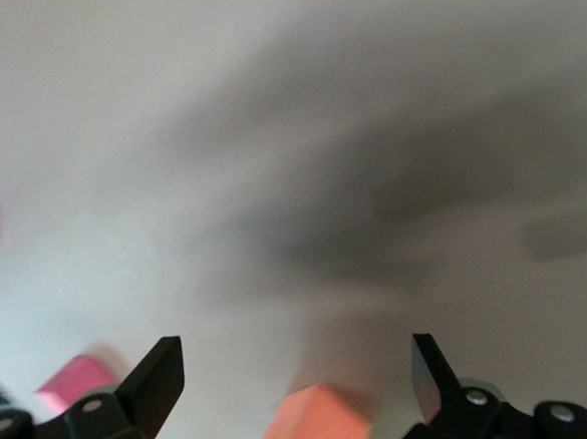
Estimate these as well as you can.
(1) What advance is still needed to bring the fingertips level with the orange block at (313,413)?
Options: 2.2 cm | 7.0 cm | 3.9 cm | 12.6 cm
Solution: 12.6 cm
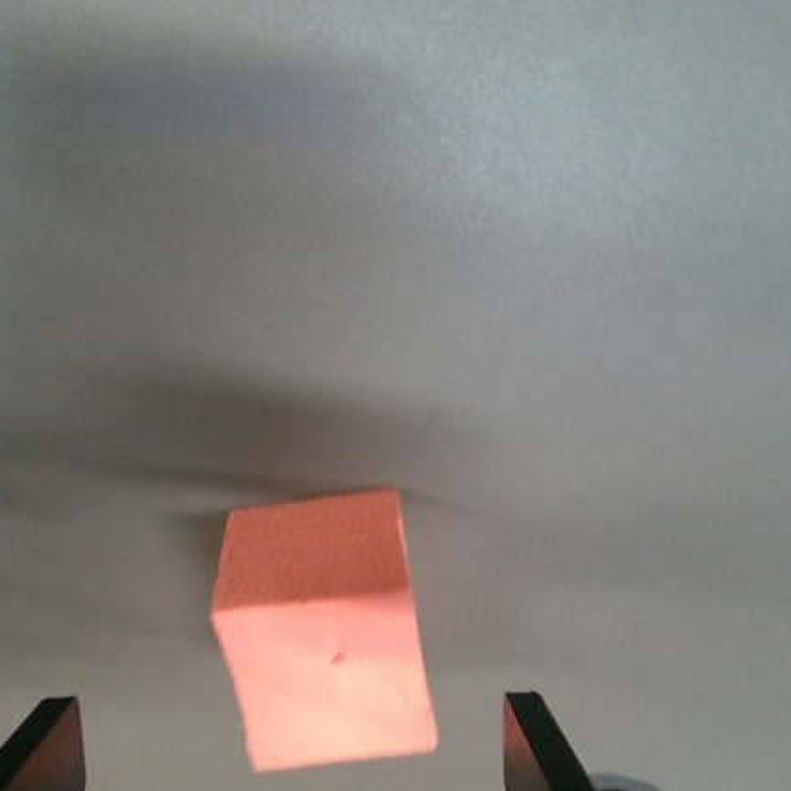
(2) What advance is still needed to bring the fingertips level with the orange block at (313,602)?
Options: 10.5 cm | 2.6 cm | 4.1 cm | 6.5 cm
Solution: 4.1 cm
